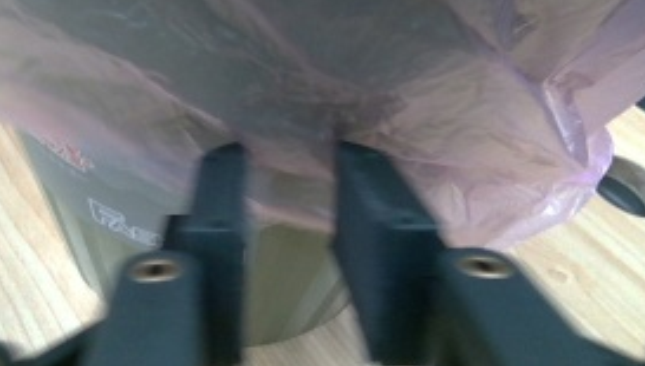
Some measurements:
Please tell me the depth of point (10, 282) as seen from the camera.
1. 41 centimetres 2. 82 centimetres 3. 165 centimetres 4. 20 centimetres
4
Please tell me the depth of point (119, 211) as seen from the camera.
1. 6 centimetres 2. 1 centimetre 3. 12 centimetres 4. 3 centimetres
3
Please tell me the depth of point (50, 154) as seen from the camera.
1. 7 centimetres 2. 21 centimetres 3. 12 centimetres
3
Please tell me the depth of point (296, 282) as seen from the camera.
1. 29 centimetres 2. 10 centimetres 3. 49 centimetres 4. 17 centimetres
4
